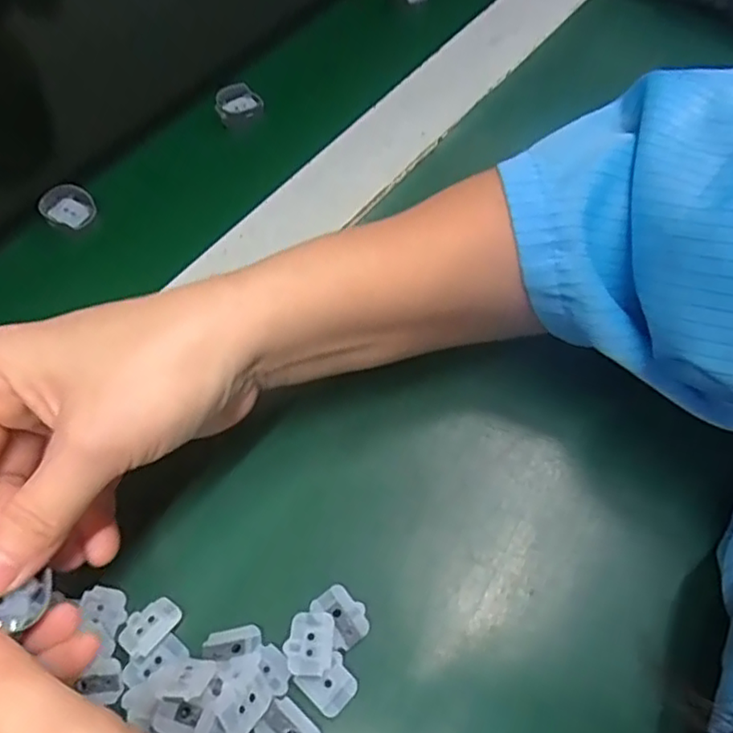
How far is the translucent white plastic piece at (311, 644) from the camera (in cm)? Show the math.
Edge pixels: (308, 612), (308, 676)
Physical span ≈ 2.3 cm
Span in pixels = 676 - 612 = 64 px
Focal length ≈ 640 px
Depth = focal length · physical span / span in pixels = 640 · 2.3 / 64 = 23.0 cm
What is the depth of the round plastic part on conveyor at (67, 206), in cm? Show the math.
Edge pixels: (37, 206), (96, 206)
Physical span ≈ 3.2 cm
Span in pixels = 96 - 37 = 59 px
Depth = focal length · physical span / span in pixels = 640 · 3.2 / 59 = 34.7 cm
